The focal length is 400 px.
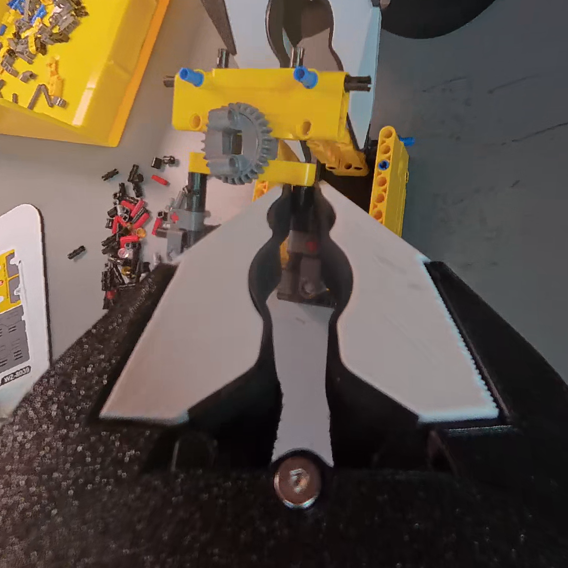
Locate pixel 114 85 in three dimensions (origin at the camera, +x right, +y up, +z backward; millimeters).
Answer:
(-140, 167, -320)

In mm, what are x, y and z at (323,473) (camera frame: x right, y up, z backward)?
(6, -24, -57)

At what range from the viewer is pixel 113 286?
33.5cm

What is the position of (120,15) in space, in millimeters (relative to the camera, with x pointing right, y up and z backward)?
(-134, 223, -308)

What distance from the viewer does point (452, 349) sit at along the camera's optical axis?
0.248 ft

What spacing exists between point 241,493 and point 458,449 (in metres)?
0.032

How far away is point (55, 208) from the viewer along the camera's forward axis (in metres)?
0.387

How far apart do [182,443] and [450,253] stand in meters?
0.204

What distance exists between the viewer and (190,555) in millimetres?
51

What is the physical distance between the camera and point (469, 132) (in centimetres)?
23.1

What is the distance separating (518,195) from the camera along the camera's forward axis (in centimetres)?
21.6

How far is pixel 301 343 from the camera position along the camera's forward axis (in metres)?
0.264

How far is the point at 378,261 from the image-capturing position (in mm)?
96

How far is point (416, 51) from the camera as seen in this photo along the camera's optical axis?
25.0cm
